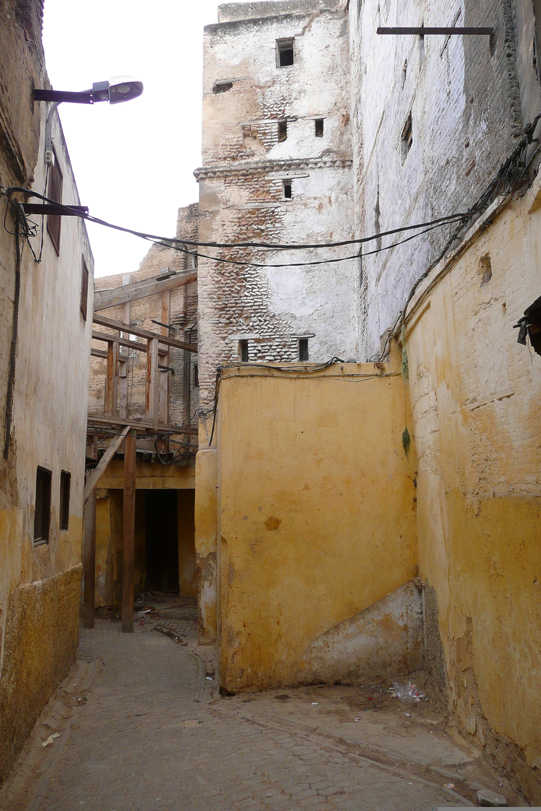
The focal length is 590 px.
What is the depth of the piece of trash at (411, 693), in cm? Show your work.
Edge pixels: (394, 693), (424, 693)
Actual span ≈ 29.5 cm
Apparent span = 424 - 394 = 30 px
Distance = focal length * actual span / apparent span = 590 * 29.5 / 30 = 580.2 cm
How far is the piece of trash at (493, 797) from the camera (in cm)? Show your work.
Edge pixels: (477, 798), (505, 798)
Actual span ≈ 17.4 cm
Apparent span = 505 - 477 = 28 px
Distance = focal length * actual span / apparent span = 590 * 17.4 / 28 = 366.6 cm
